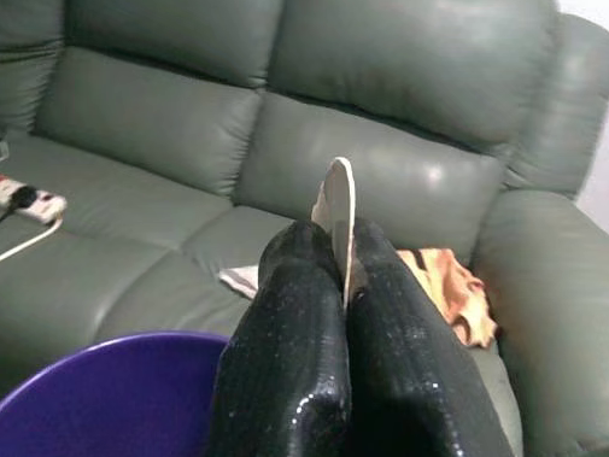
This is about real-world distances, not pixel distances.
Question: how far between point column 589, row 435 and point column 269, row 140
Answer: 73.4 centimetres.

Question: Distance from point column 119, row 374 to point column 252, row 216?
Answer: 58.2 centimetres.

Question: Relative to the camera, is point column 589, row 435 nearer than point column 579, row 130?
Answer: Yes.

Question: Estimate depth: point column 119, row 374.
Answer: 42.9 centimetres.

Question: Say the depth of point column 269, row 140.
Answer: 102.7 centimetres.

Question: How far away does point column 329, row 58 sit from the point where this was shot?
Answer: 97.1 centimetres.

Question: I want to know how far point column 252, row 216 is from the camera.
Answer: 98.7 centimetres.

